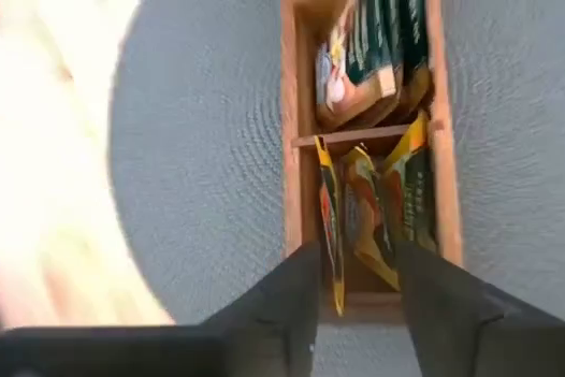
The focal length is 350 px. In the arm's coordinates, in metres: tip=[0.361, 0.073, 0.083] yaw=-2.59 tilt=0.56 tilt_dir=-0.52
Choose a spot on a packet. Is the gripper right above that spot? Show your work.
Packet: pixel (373, 247)
Going straight down, the gripper lands at: (382, 250)
Gap right in the image ≈ -0.004 m
Gap up in the image ≈ 0.001 m
Image right, in the arm's axes = (cos(yaw), sin(yaw)) = (cos(-2.59), sin(-2.59)) = (-0.852, -0.524)
Image up, in the arm's axes = (-sin(yaw), cos(yaw)) = (0.524, -0.852)
Move = gap right × image right + gap up × image up = -0.004 × (-0.852, -0.524) + 0.001 × (0.524, -0.852) = (0.004, 0.001) m
Goal = tip + move = (0.361, 0.073) + (0.004, 0.001) = (0.365, 0.074) m
Distance to move = √(0.004² + 0.001²) = 0.004 m
Lined up (within 0.02 m)? 0.004 < 0.02, so yes
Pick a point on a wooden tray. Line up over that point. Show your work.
Wooden tray: pixel (373, 302)
Going straight down, the gripper lands at: (382, 250)
Gap right in the image ≈ -0.004 m
Gap up in the image ≈ -0.021 m
Image right, in the arm's axes = (cos(yaw), sin(yaw)) = (cos(-2.59), sin(-2.59)) = (-0.852, -0.524)
Image up, in the arm's axes = (-sin(yaw), cos(yaw)) = (0.524, -0.852)
Move = gap right × image right + gap up × image up = -0.004 × (-0.852, -0.524) + (-0.021) × (0.524, -0.852) = (-0.008, 0.020) m
Goal = tip + move = (0.361, 0.073) + (-0.008, 0.020) = (0.353, 0.093) m
Distance to move = √((-0.008)² + 0.020²) = 0.022 m
Lined up before the move (within 0.02 m)? 0.022 ≥ 0.02, so no
